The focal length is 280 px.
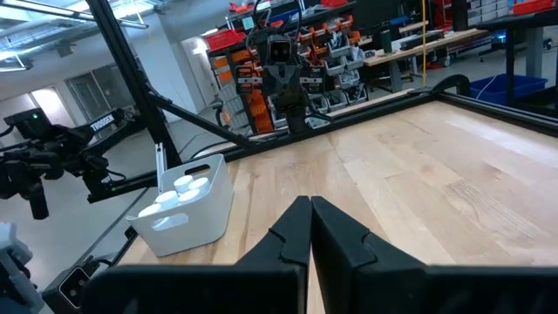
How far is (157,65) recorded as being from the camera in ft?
17.391

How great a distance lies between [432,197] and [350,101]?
7.965ft

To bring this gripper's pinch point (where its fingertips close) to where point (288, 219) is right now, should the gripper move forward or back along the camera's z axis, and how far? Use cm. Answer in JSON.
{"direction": "back", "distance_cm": 2.7}

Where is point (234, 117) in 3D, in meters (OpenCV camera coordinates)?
(-0.511, -0.467, 3.233)

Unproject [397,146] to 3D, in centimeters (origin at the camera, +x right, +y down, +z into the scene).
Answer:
(23.5, -2.3, 56.4)

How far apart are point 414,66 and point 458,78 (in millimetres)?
3154

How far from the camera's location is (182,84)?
17.722 feet

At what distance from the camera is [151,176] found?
83.0cm

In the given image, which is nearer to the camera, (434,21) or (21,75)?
(434,21)

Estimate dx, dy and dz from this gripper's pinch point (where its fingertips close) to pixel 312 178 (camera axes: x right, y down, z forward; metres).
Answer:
(0.053, 0.021, 0.443)

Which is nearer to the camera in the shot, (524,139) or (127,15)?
(524,139)

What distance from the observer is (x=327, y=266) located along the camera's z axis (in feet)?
0.256

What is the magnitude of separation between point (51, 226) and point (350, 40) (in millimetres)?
3820

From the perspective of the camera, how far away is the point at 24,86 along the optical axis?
4.872 m

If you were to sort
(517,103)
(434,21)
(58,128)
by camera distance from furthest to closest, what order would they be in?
(434,21), (517,103), (58,128)

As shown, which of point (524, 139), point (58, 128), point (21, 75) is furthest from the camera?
point (21, 75)

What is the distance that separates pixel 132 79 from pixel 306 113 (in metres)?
0.451

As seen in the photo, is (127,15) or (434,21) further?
(127,15)

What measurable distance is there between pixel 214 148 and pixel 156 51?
521.5 centimetres

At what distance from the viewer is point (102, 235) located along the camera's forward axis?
8.277ft

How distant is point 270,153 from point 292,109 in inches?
5.12

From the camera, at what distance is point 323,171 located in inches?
22.11

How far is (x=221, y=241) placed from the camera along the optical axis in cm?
45.1

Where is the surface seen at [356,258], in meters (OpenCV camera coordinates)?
(0.016, 0.021, 0.060)

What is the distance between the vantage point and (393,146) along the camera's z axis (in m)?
0.569

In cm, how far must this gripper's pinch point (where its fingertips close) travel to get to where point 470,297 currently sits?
7.5

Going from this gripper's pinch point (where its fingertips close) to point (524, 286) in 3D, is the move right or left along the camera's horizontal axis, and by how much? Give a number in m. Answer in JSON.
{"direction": "right", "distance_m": 0.020}
